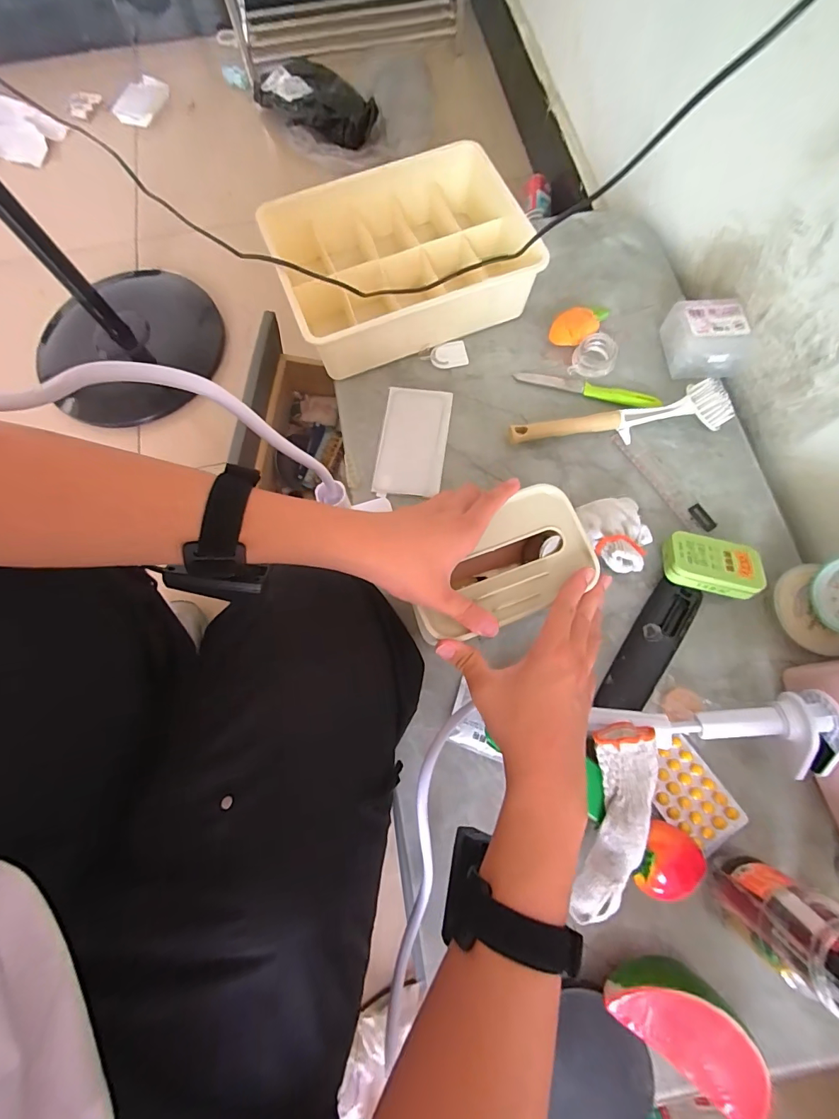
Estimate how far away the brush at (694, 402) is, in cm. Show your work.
Edges: (512, 442), (726, 390)
True span across the view: about 26.6 cm
Span in pixels = sqrt((726 - 512)^2 + (442 - 390)^2) = 220 px
Focal length: about 420 px
Distance = focal length * true span / span in pixels = 420 * 26.6 / 220 = 50.8 cm
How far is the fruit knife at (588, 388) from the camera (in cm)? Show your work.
Edges: (514, 375), (661, 406)
True span across the view: about 19.2 cm
Span in pixels = sqrt((661 - 514)^2 + (406 - 375)^2) = 150 px
Distance = focal length * true span / span in pixels = 420 * 19.2 / 150 = 53.8 cm
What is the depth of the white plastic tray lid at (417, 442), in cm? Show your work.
Edges: (418, 389), (403, 496)
True span across the view: about 13.7 cm
Span in pixels = sqrt((418 - 403)^2 + (496 - 389)^2) = 108 px
Distance = focal length * true span / span in pixels = 420 * 13.7 / 108 = 53.3 cm
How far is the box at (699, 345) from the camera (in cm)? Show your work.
Edges: (659, 338), (751, 338)
True span across the view: about 11.4 cm
Span in pixels = 751 - 659 = 92 px
Distance = focal length * true span / span in pixels = 420 * 11.4 / 92 = 52.0 cm
